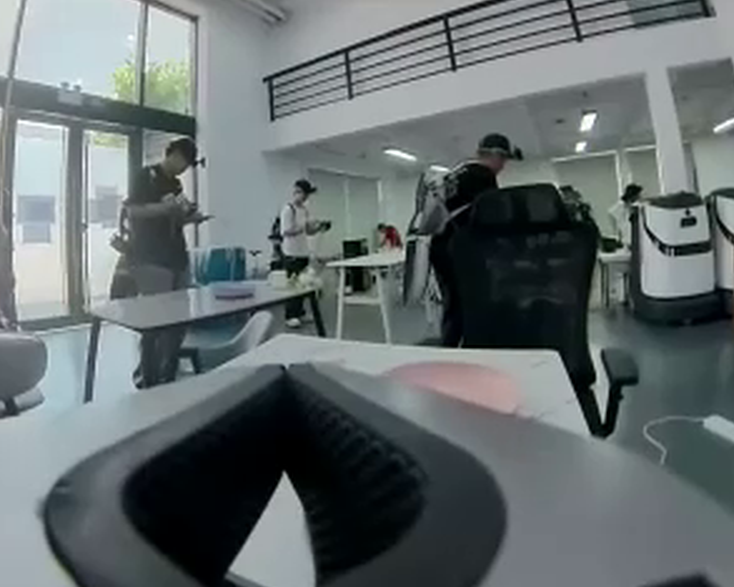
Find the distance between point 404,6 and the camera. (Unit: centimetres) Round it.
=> 415 cm
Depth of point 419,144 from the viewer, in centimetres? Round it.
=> 594 cm
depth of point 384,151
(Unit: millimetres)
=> 6176 mm
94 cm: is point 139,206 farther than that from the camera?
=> yes
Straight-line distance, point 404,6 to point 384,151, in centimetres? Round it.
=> 247 cm
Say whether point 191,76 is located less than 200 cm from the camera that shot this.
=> no
